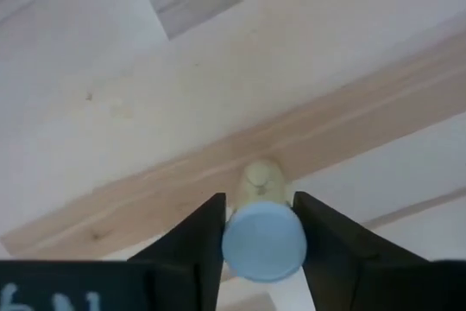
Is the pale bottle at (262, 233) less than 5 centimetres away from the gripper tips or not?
Yes

